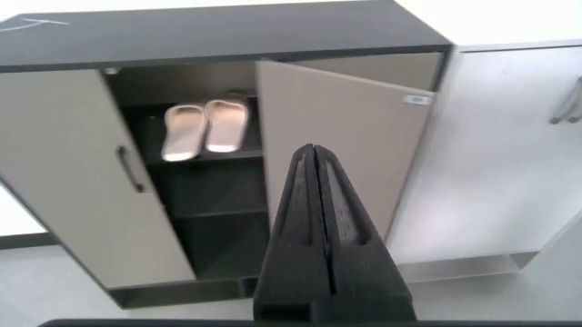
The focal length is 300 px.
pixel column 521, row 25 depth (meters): 0.41
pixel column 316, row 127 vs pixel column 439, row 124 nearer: pixel column 316, row 127
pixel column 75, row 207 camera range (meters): 0.46
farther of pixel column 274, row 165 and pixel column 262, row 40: pixel column 274, row 165
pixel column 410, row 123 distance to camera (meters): 0.30
